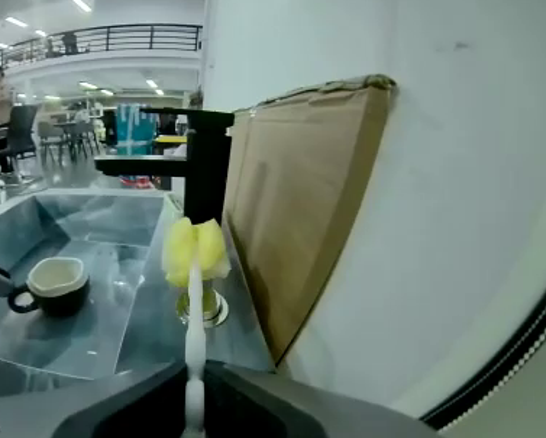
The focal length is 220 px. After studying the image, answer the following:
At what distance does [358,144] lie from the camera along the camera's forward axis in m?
0.135

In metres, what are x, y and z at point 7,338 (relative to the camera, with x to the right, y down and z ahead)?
(-0.360, 0.164, 0.126)

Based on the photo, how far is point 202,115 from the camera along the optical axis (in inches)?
8.43

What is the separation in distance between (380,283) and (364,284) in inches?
0.50

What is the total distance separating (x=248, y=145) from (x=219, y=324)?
1.032 feet

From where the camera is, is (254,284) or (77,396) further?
(254,284)

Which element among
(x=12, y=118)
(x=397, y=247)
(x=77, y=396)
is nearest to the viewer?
(x=77, y=396)

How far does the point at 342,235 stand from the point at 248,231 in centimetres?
19.7

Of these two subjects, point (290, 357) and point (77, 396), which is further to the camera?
point (290, 357)

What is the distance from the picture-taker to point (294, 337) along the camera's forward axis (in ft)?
0.614

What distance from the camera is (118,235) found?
16.78 inches

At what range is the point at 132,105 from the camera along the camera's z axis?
2020mm

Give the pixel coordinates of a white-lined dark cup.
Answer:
[54,282]

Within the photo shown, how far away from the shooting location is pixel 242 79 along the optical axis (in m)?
0.570

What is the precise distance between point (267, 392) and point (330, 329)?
9.6 centimetres

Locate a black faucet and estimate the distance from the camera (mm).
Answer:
[196,173], 236 mm

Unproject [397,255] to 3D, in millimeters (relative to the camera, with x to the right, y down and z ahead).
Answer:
(67, 17, 115)

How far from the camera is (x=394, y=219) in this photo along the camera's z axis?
121 mm

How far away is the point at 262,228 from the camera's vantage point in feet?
0.906
